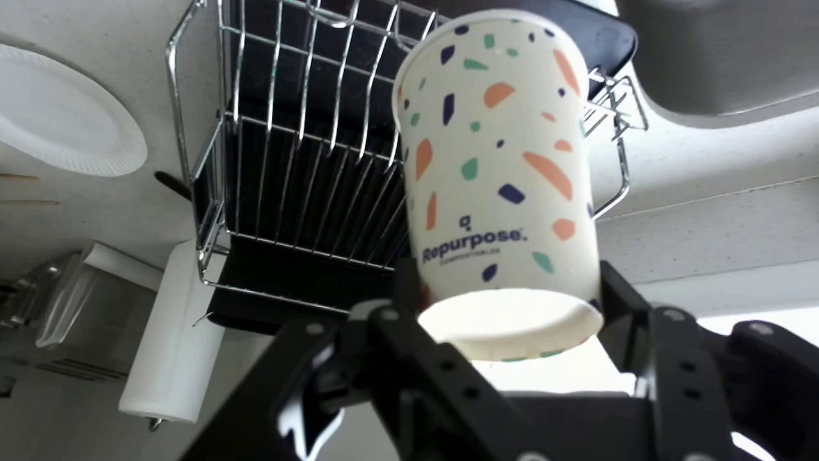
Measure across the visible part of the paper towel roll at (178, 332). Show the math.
Physical size ~ 12.5 cm
Edges: (147, 322), (220, 347)
Size in the image = sqrt((220 - 147)**2 + (347 - 322)**2) = 77 px
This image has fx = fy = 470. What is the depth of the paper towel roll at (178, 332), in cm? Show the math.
Distance = focal length * physical size / size in the image = 470 * 12.5 / 77 = 76.3 cm
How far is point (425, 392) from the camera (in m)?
0.090
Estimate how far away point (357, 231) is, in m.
0.588
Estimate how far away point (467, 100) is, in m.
0.158
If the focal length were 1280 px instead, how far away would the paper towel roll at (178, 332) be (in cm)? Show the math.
Distance = focal length * physical size / size in the image = 1280 * 12.5 / 77 = 207.8 cm
